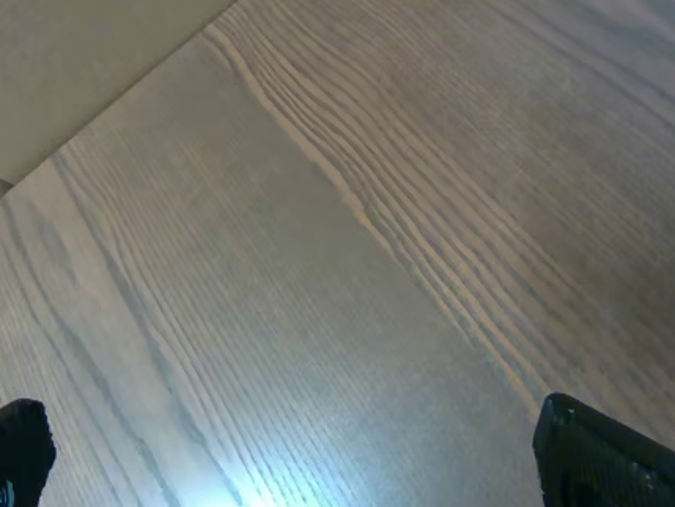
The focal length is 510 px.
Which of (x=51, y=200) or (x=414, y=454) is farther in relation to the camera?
(x=51, y=200)

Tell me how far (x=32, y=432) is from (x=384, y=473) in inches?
11.45

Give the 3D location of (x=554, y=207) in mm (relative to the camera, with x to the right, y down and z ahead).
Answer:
(147, -32, 366)

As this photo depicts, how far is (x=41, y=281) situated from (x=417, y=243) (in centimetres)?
33.3

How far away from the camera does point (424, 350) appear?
1.170 feet

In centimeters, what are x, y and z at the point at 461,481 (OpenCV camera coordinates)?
(7.6, 14.2, 33.1)

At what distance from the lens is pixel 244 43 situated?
1.514 ft

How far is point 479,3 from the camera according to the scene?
0.422 meters

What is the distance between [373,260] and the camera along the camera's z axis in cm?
38.1

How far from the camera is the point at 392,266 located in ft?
1.236

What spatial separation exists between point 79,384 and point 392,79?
35.9cm

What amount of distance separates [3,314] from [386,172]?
1.193 feet

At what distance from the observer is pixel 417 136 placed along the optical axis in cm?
40.0

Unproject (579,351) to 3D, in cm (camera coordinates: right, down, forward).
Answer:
(15.0, 6.1, 33.8)

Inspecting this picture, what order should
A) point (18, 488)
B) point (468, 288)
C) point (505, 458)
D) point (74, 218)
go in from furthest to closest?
point (74, 218)
point (468, 288)
point (505, 458)
point (18, 488)

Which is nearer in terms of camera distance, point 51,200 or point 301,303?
point 301,303

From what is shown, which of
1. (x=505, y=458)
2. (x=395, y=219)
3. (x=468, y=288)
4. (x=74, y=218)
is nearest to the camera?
(x=505, y=458)

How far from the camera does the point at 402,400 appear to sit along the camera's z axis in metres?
0.350

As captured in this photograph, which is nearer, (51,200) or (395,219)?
(395,219)

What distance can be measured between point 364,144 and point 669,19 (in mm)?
230

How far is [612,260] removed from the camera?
34.9cm

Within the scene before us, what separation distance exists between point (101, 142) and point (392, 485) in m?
0.388

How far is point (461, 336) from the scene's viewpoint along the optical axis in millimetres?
354
